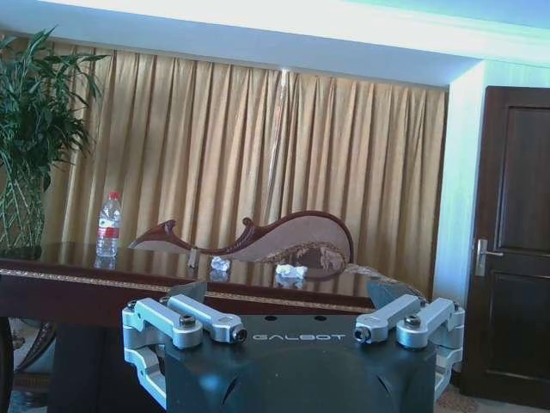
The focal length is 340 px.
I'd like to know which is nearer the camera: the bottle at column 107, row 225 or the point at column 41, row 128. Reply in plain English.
That would be the bottle at column 107, row 225.

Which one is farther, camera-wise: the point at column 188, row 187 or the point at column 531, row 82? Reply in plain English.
The point at column 188, row 187 is more distant.

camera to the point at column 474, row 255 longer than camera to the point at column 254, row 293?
yes

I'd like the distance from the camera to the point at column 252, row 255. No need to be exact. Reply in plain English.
2.4 metres or so.

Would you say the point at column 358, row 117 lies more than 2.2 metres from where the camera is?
yes

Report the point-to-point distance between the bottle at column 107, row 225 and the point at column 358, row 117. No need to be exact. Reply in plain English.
That's roughly 2.6 metres.

